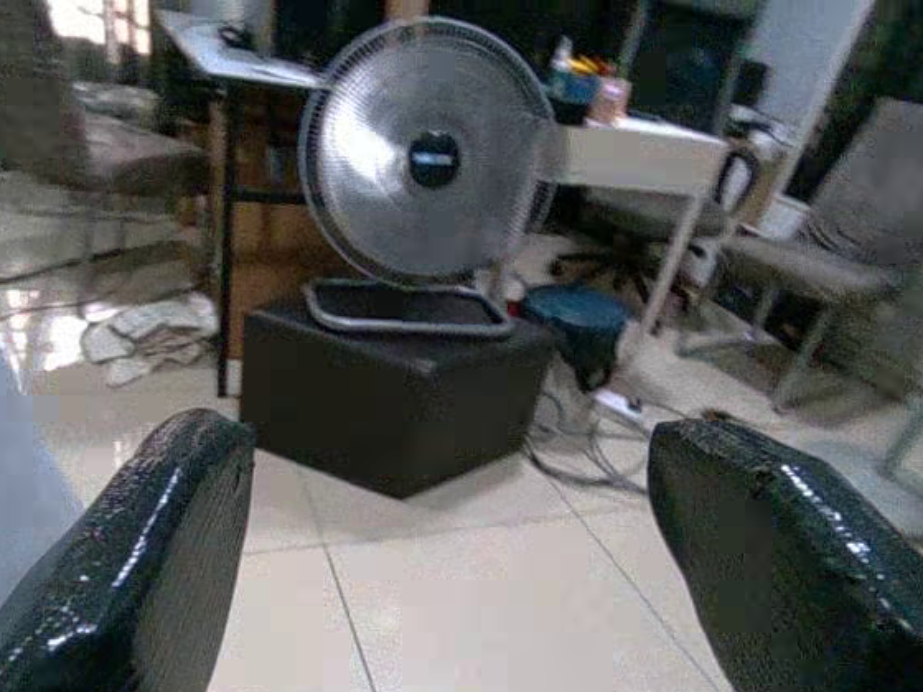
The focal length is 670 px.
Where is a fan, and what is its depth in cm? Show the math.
Position in the image: (426, 127)
Edges: (302, 177), (538, 177)
Span in the image = 538 - 302 = 236 px
Real span ~ 39.9 cm
Distance = focal length * real span / span in the image = 670 * 39.9 / 236 = 113.3 cm
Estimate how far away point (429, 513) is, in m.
1.23
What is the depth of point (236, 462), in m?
0.09
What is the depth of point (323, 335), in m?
1.14
